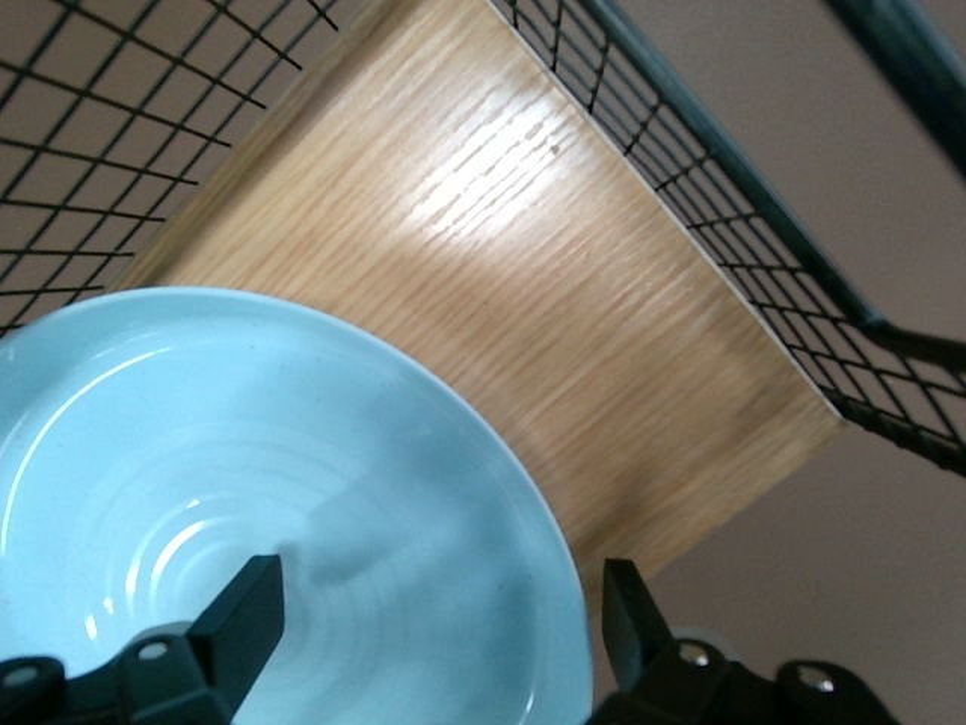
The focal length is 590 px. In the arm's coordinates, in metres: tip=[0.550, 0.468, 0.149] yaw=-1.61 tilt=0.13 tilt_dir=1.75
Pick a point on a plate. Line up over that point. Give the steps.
Plate: at (189, 431)
Where the gripper would land: (448, 577)
Gap right in the image ≈ -0.064 m
Gap up in the image ≈ 0.045 m
Image right, in the arm's axes = (cos(yaw), sin(yaw)) = (cos(-1.61), sin(-1.61)) = (-0.039, -0.999)
Image up, in the arm's axes = (-sin(yaw), cos(yaw)) = (0.999, -0.039)
Move = gap right × image right + gap up × image up = -0.064 × (-0.039, -0.999) + 0.045 × (0.999, -0.039) = (0.047, 0.062) m
Goal = tip + move = (0.550, 0.468) + (0.047, 0.062) = (0.597, 0.530) m
Length of the move = √(0.047² + 0.062²) = 0.078 m
Lined up before the move (within 0.02 m)? 0.078 ≥ 0.02, so no
